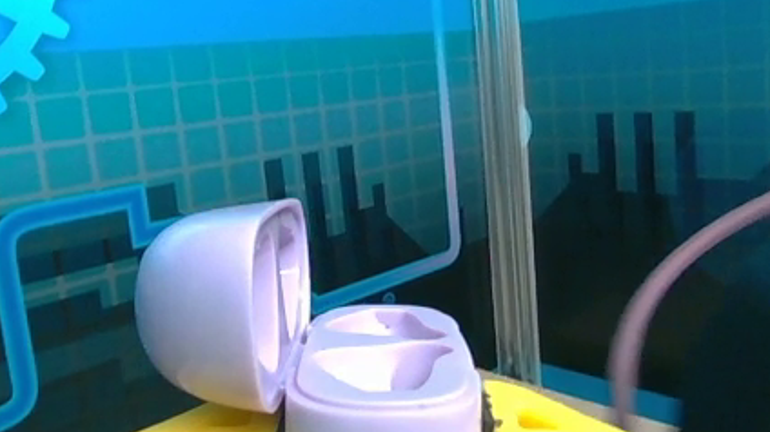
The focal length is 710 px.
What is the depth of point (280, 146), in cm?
65.0
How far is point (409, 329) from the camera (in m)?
0.08
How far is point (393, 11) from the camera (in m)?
0.74
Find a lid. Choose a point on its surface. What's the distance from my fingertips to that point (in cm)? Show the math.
Where the fingertips would meet: pixel (385, 427), depth ≈ 9.3 cm
Lid: pixel (224, 278), depth ≈ 7.1 cm
Ahead = object depth - fingertip depth = 7.1 - 9.3 = -2.2 cm
Right of the fingertips ≈ -1.6 cm
Down from the fingertips ≈ -2.3 cm
Distance = sqrt(ahead^2 + right^2 + down^2) = sqrt((-2.2)^2 + (-1.6)^2 + (-2.3)^2) = 3.6 cm
